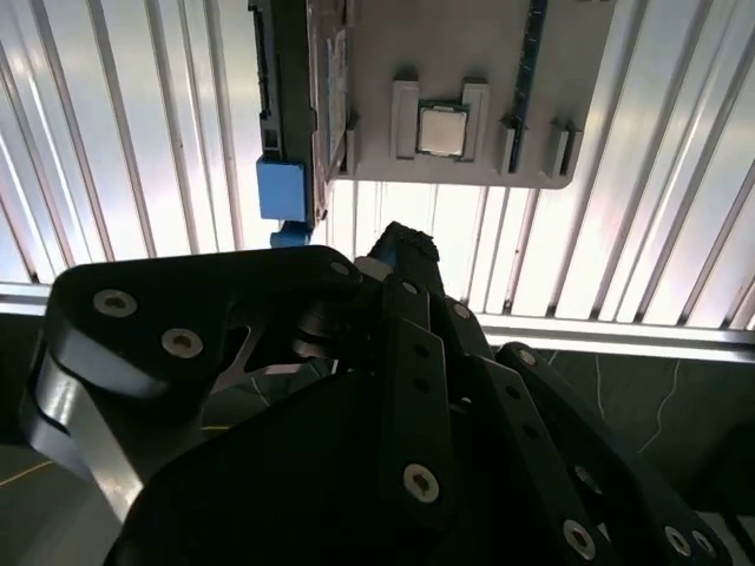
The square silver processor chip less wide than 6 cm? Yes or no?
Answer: Yes
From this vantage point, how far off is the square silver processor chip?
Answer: Roughly 32 cm.
